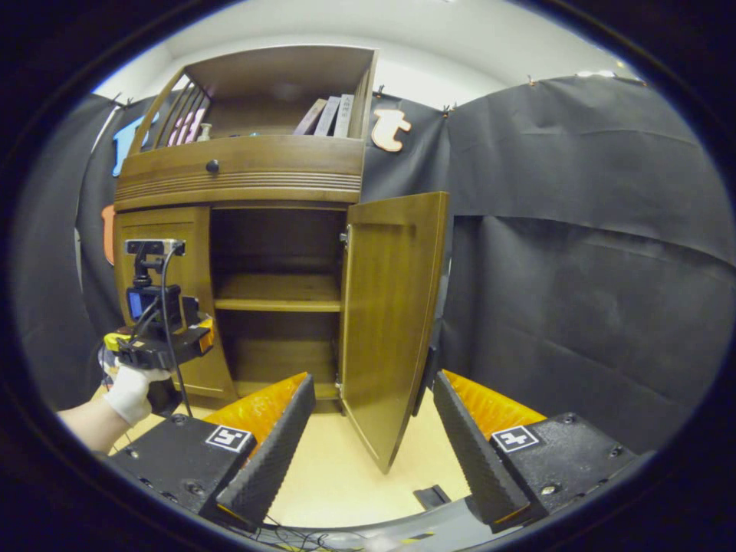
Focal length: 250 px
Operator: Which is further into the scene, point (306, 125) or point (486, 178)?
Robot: Point (486, 178)
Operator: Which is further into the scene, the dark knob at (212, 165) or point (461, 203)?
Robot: Point (461, 203)
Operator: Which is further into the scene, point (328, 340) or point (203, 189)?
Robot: Point (328, 340)
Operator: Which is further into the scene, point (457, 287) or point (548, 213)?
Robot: Point (457, 287)
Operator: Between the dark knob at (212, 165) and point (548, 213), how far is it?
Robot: 87.9 centimetres
